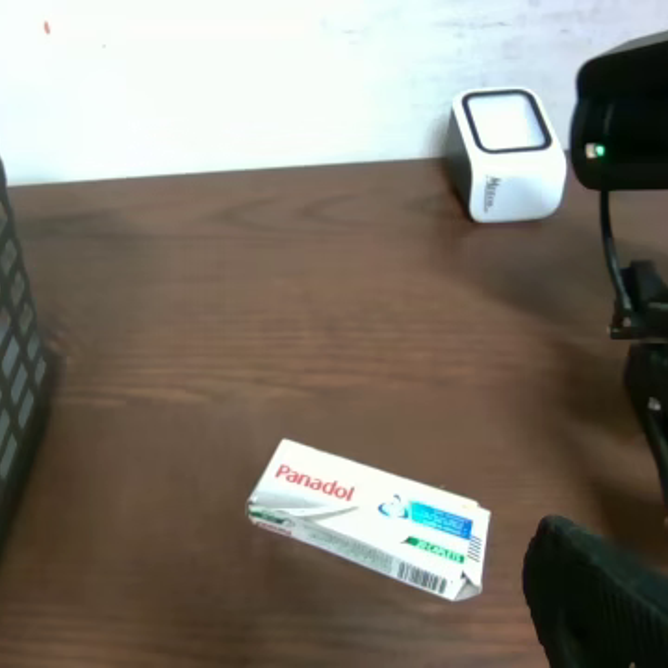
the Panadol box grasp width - 5.3 cm
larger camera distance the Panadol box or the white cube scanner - The white cube scanner
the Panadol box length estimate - 12.7 cm
